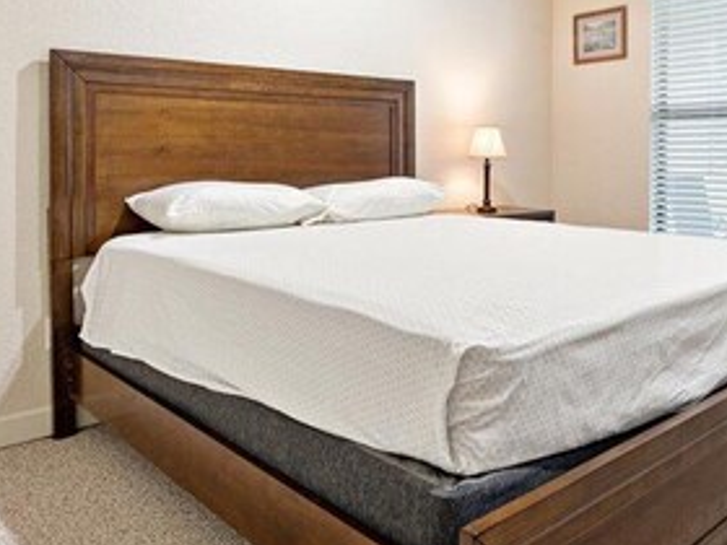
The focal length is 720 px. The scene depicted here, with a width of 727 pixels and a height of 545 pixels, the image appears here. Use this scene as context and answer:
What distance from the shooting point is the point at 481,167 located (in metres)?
4.34

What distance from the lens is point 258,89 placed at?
10.9ft

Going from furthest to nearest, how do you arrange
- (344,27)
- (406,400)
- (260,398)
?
(344,27), (260,398), (406,400)

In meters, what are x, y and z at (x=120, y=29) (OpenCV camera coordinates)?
(-0.96, -1.00, 3.01)

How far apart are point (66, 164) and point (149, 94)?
423mm

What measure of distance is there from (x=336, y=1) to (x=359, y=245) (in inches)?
66.7

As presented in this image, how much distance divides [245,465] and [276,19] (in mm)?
2244

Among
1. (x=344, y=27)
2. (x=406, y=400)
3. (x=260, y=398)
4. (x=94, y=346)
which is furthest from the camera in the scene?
(x=344, y=27)

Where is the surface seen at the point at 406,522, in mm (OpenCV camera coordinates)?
(92, 447, 1405)

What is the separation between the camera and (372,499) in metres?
1.49

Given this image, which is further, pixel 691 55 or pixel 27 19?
pixel 691 55

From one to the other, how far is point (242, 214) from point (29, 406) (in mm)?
1047

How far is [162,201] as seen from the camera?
9.51 ft

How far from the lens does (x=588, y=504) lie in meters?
1.39

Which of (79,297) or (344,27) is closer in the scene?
(79,297)

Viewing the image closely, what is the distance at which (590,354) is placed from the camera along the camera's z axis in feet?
4.74

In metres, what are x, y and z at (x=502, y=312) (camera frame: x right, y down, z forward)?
(0.29, 0.08, 1.47)

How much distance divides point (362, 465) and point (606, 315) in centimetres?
58

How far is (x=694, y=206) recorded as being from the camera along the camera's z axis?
397cm

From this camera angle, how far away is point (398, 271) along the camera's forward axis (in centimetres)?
195

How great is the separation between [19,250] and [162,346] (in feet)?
3.26

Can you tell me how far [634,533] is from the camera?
5.00ft

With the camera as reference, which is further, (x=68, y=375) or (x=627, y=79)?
(x=627, y=79)
